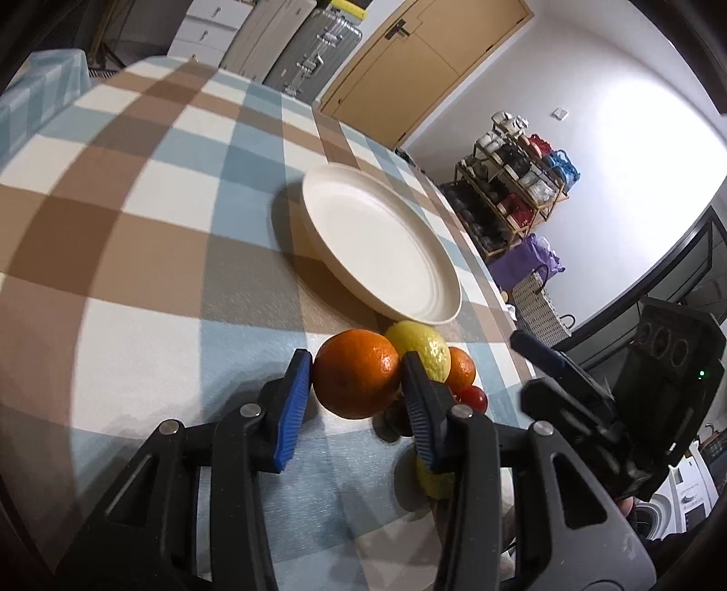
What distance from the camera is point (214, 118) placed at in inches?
9.40

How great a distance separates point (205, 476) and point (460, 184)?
2.07m

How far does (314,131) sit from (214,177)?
245mm

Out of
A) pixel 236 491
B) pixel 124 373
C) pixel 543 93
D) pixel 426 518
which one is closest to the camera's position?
pixel 236 491

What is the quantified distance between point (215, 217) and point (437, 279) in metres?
0.23

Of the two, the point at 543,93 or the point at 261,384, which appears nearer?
the point at 261,384

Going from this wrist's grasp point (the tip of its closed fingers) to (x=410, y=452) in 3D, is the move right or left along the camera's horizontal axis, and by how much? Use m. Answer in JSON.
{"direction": "right", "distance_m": 0.036}

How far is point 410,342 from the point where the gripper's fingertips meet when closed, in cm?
3.6

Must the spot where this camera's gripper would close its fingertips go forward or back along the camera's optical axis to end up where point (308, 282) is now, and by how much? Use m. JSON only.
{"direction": "forward", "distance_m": 0.063}

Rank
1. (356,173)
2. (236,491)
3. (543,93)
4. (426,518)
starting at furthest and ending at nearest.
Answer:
(543,93) → (356,173) → (426,518) → (236,491)

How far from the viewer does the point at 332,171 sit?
0.833ft

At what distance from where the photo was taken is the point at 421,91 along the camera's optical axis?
2.02m

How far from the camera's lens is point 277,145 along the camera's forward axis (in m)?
0.28

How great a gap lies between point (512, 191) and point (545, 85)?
3.692 ft

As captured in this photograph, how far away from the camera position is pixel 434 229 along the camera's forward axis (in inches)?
17.14

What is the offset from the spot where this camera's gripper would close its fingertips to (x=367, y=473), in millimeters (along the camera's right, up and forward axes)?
(7, -72, 2)

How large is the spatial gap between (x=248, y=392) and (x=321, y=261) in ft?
0.39

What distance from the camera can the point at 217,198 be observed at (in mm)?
182

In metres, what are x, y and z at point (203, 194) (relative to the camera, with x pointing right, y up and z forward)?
(-0.111, 0.066, 0.175)

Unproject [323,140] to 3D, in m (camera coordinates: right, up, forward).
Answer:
(-0.049, 0.213, 0.374)

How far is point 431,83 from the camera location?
1.95 metres

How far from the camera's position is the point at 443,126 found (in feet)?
7.18

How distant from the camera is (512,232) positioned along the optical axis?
1.42 metres

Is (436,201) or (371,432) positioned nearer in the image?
(371,432)

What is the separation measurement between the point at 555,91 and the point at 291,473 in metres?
2.54

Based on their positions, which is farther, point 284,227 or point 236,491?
point 284,227

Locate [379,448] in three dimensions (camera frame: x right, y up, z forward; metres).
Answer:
(0.014, -0.098, 0.148)
